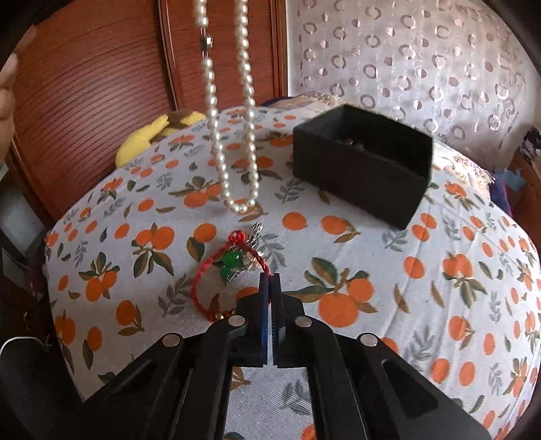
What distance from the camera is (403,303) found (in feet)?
0.393

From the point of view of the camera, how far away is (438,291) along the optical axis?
0.394 feet

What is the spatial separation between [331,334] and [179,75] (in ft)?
3.163

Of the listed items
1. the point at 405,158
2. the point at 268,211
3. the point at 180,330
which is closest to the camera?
the point at 180,330

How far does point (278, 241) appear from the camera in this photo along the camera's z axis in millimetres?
163

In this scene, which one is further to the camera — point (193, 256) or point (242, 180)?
point (242, 180)

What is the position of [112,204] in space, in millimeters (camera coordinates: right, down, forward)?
(-201, -30, 211)

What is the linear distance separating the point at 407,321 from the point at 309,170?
0.518ft

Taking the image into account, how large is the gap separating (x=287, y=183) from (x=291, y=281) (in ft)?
0.350

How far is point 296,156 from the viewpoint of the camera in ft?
0.633

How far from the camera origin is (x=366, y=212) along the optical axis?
178 millimetres

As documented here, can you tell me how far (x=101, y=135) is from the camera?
0.532 metres

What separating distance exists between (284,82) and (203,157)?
7.130 feet

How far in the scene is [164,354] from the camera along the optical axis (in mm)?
56

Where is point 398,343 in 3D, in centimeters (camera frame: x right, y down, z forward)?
(8.5, 7.6, 10.2)

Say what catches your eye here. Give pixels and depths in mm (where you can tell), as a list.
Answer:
- black open box (361,169): 153 mm
- wooden wardrobe (94,84)
- red cord bracelet (206,270)
- orange-print cloth (439,270): 131 mm
- necklace (233,142)

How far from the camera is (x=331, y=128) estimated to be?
228 mm

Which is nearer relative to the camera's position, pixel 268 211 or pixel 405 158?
pixel 268 211
